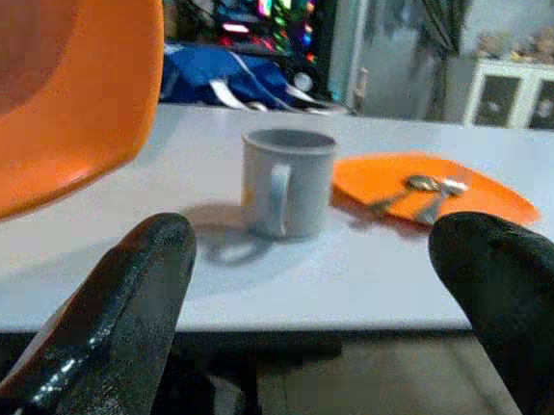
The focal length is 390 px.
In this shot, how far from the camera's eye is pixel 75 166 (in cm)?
15.9

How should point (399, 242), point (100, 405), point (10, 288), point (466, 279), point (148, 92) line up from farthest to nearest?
point (399, 242) > point (10, 288) > point (148, 92) > point (466, 279) > point (100, 405)

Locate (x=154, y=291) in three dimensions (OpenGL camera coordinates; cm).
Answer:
(-2.3, -1.6, -7.3)

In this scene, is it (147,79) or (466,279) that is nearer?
(466,279)

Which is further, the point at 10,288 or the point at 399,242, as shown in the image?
the point at 399,242

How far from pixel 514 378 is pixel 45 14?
218 mm

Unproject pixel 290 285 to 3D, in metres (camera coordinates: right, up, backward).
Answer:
(0.009, -0.054, -0.269)

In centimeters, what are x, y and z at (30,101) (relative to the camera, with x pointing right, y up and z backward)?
(-11.0, 4.7, -17.6)

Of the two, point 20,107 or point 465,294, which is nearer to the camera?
point 465,294

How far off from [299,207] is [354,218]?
8.9 cm

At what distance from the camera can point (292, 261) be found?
0.971ft

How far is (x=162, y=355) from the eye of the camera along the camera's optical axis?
8.0 cm

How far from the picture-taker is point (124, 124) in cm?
16.4

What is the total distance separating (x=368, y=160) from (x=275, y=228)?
0.877 ft

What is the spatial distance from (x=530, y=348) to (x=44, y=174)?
0.168 meters

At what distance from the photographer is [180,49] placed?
2.917 ft

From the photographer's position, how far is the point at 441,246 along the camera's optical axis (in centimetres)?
9.7

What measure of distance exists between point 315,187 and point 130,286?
0.248m

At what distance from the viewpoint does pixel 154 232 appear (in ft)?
0.262

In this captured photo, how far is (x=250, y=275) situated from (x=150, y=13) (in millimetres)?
175

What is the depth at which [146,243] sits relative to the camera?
0.247ft

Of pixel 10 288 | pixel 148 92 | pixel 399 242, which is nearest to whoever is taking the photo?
pixel 148 92

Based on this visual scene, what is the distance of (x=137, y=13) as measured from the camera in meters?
0.162
